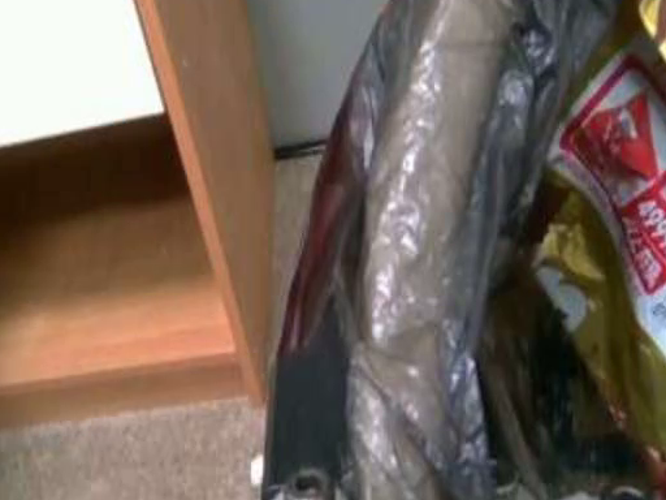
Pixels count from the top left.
* **depth at the point at 219,317 (inches):** 25.8
* **camera-to-point at 116,56 distance (inches):** 16.5
* **depth to the point at 217,417 (inches):** 26.4
* **est. distance the point at 219,361 to the point at 219,317 (inches):** 1.5
* **camera-to-point at 141,335 distance (inches):** 25.8
